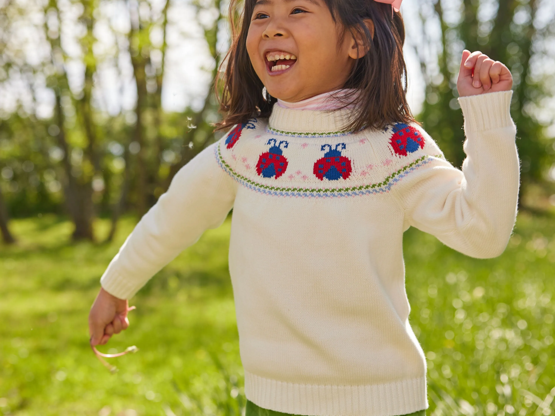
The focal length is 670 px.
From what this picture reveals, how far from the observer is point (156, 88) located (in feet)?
37.4

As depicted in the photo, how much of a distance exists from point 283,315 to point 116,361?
3.95 metres

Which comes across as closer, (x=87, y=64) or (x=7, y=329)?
(x=7, y=329)

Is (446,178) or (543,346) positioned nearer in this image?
(446,178)

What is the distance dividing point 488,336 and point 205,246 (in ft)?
28.3

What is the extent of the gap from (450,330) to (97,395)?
8.24 ft

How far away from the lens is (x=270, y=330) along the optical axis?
1.79 m

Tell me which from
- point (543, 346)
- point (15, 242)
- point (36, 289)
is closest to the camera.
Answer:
point (543, 346)

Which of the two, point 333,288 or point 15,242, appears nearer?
point 333,288

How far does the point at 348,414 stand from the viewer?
170 cm

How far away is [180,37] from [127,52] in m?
1.83

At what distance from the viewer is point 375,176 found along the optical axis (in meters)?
1.69

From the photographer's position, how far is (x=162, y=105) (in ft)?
47.1

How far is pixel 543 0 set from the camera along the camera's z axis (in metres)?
10.9

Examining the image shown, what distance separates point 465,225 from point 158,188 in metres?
6.82

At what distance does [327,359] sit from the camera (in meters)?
1.71

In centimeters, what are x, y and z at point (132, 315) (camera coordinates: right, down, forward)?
(-161, 119, 733)

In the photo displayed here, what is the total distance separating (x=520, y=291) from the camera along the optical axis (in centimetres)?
608

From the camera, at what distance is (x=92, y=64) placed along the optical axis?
33.3 ft

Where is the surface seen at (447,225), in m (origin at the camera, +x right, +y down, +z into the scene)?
(0.40, 0.04, 1.63)

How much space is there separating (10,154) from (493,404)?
33.1 meters

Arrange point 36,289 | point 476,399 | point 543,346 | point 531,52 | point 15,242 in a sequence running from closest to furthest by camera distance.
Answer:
point 476,399 → point 543,346 → point 36,289 → point 531,52 → point 15,242

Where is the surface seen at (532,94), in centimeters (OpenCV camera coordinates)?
(683, -306, 1846)
